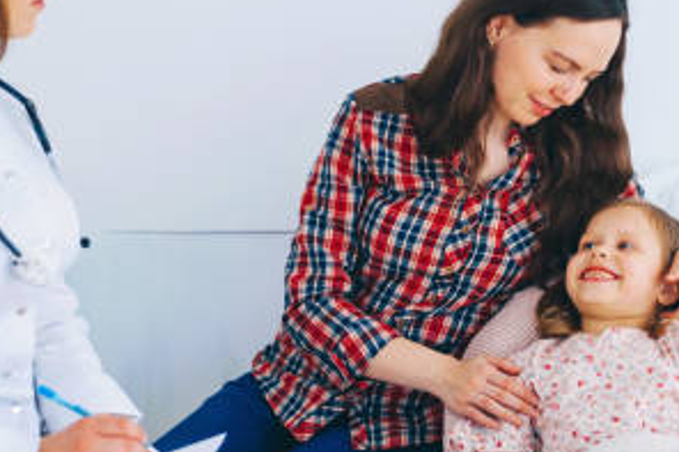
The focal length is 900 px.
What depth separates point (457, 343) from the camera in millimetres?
1567

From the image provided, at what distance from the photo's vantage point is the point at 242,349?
6.68 feet

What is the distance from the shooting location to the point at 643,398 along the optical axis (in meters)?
1.32

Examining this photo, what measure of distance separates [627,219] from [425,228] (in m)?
0.34

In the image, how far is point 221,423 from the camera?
5.14ft

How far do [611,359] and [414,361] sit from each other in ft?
1.02

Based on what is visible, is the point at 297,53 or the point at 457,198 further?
the point at 297,53

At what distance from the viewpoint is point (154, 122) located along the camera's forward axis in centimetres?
207

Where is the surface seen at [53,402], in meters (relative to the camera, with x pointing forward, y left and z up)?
(1.15, 0.35, -0.22)

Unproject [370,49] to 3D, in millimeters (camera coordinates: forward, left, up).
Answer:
(2021, -72, 395)

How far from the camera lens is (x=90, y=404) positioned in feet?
3.92

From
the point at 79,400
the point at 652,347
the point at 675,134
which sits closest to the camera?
the point at 79,400

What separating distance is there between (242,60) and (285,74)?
0.10 meters

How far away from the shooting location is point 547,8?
140 centimetres

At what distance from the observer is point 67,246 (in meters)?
1.14

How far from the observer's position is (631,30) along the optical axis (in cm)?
196

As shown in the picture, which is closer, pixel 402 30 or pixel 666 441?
pixel 666 441

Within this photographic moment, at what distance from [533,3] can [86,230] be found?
1.18 metres

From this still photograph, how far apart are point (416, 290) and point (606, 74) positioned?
52 cm

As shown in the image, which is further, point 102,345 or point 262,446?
point 102,345

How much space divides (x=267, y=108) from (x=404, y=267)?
656 mm

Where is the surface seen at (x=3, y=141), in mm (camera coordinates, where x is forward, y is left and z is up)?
(1102, 389, 99)

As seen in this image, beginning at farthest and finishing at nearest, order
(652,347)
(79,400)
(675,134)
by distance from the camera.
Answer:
(675,134) > (652,347) > (79,400)
